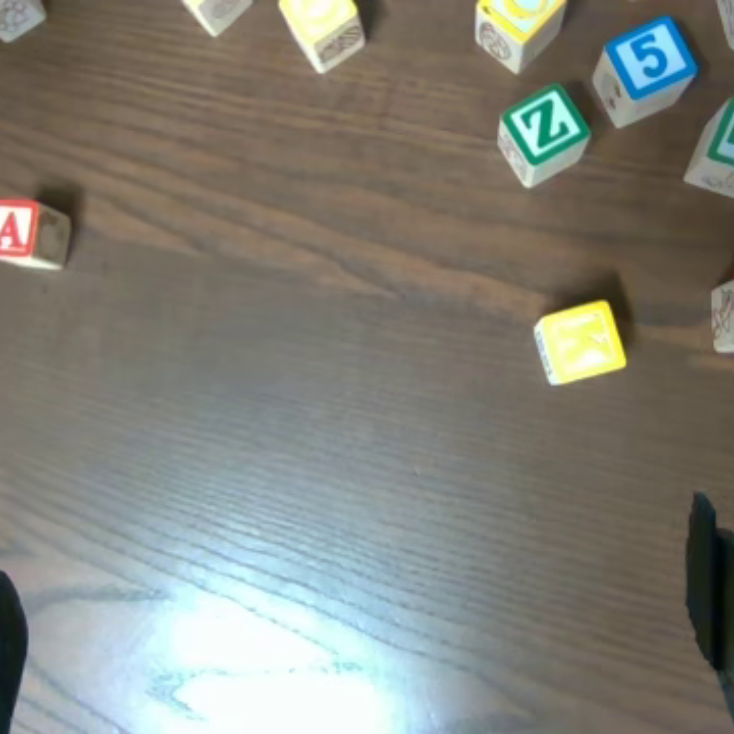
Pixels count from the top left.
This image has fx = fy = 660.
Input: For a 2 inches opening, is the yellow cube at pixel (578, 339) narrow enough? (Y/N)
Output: Y.
